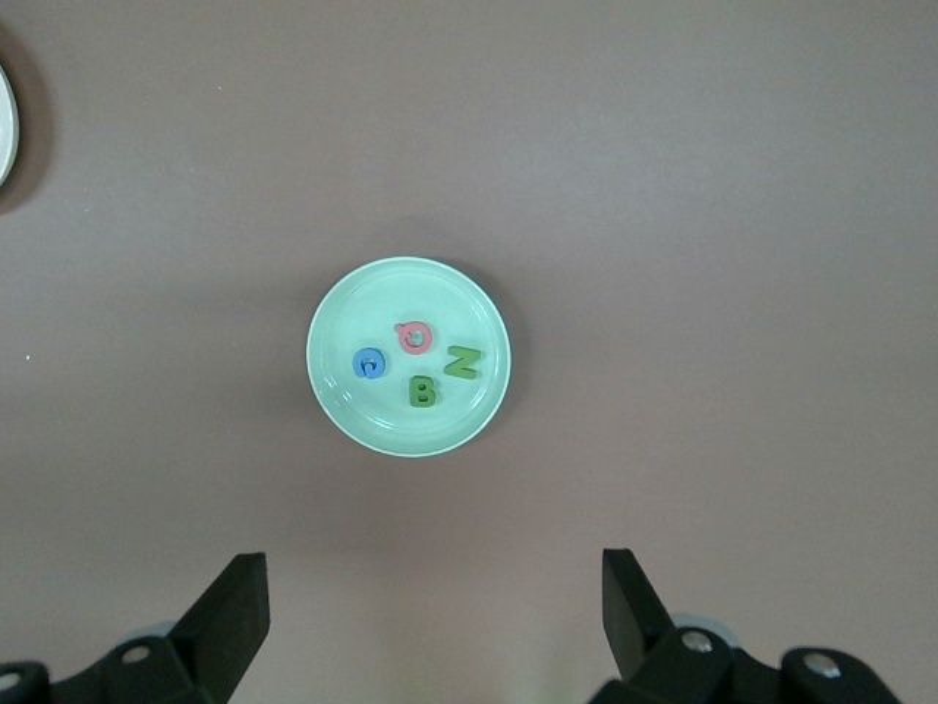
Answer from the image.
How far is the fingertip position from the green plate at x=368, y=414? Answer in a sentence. The gap between the jaw tips and the green plate at x=368, y=414 is about 43.0 centimetres.
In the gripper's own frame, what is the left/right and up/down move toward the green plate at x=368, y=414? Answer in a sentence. To line the gripper up with the green plate at x=368, y=414 in its own frame, it should move 9.2 centimetres to the left and 5.0 centimetres down.
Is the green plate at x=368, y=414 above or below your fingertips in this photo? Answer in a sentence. In the photo, the green plate at x=368, y=414 is above the fingertips.
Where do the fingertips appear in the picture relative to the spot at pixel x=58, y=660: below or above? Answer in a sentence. In the picture, the fingertips are above the spot at pixel x=58, y=660.
